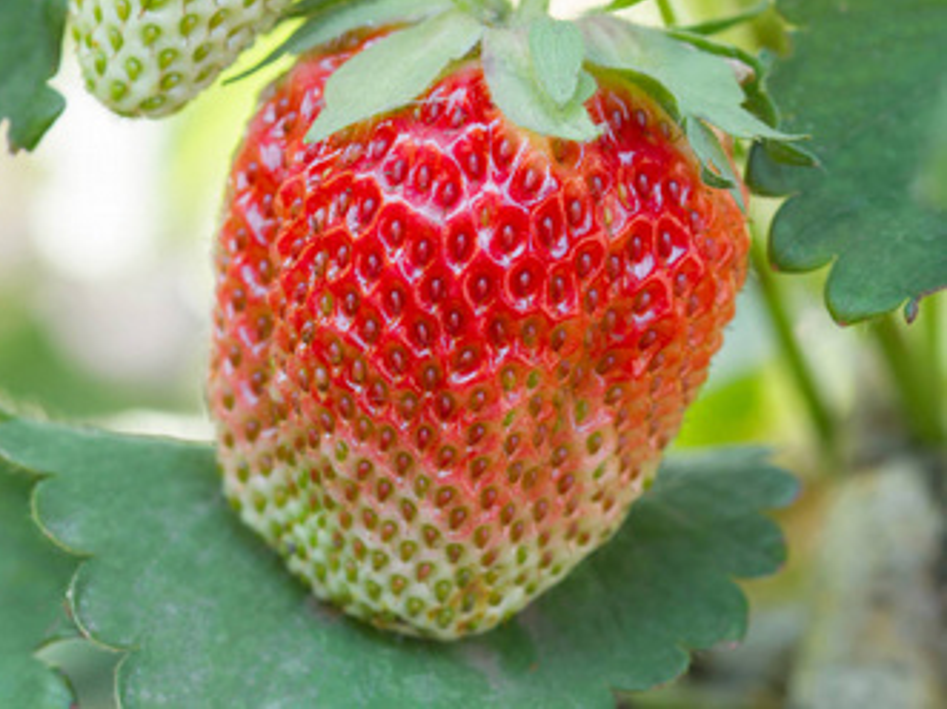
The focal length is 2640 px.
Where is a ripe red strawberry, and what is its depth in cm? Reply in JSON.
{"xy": [456, 335], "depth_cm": 16.4}
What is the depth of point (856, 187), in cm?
17.2
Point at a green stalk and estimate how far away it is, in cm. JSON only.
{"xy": [796, 358], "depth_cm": 22.3}
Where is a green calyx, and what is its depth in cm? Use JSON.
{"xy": [527, 52], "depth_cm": 16.5}
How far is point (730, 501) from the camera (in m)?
0.190
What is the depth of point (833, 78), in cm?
17.5
